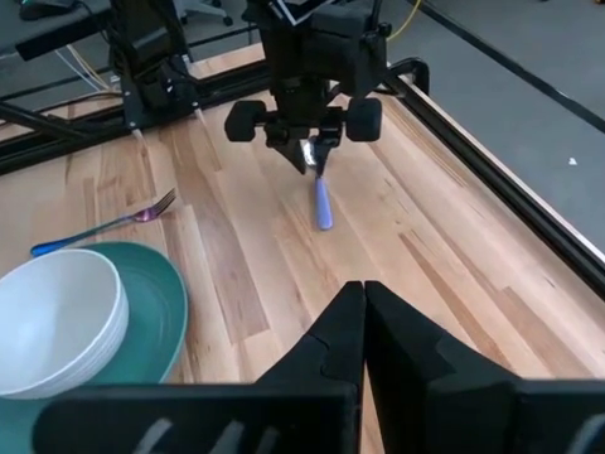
[request] Could you check if the point at 528,119 is closer to the camera than 55 inches?
[reply] nope
[request] How far into the scene is the point at 282,251, counting from the camera, in inches?
[reply] around 19.7 inches
[request] What distance separates the point at 397,165 from the point at 282,251, in inches?
[reply] around 8.1 inches
[request] What distance separates the point at 101,357 from the point at 27,20, in inches?
[reply] around 37.1 inches
[request] How far does the camera sit from the point at 165,110, in inches?
[reply] around 28.4 inches
[request] Tell me how far into the scene the point at 101,357 sits, measured from the camera. Report lengths in inches.
[reply] around 15.1 inches
[request] Tell me the distance from the camera to the point at 397,165. Report lengths in inches.
[reply] around 22.4 inches
